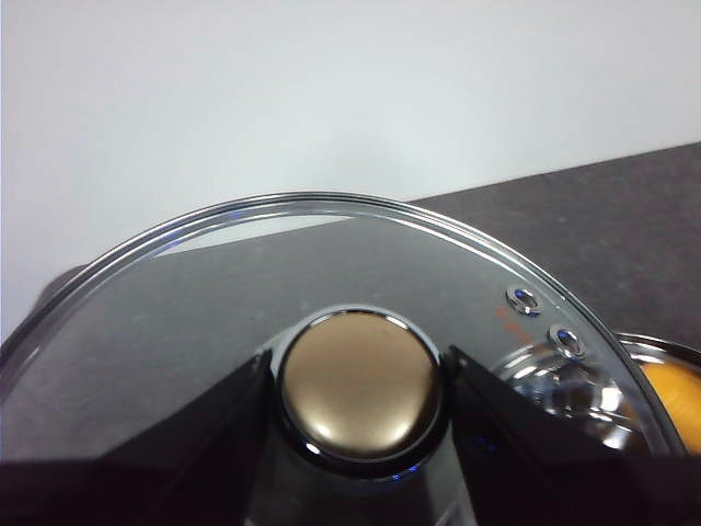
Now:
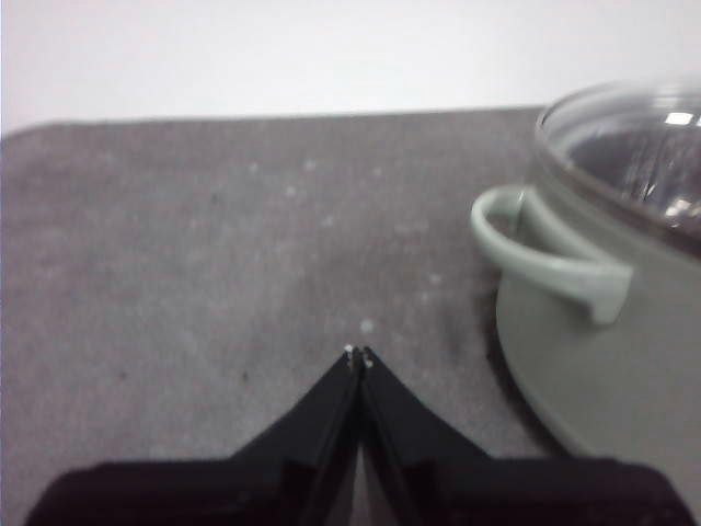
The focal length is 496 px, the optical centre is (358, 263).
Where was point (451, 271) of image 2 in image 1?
hidden
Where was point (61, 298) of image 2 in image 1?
hidden
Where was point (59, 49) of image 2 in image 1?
[78, 220]
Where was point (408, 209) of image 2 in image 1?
hidden
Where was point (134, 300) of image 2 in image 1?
hidden
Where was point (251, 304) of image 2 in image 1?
hidden
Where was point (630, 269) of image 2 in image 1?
out of view
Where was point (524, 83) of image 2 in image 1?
[478, 173]
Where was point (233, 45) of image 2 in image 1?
[224, 191]
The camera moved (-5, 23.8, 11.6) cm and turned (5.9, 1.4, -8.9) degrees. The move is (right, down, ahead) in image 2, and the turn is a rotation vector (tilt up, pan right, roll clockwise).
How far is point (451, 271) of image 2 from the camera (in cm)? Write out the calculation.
Same point in image 1: hidden, so can't triangulate
Estimated depth: about 38.7 cm
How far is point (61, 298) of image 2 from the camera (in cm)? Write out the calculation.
Same point in image 1: hidden, so can't triangulate
Estimated depth: about 36.7 cm
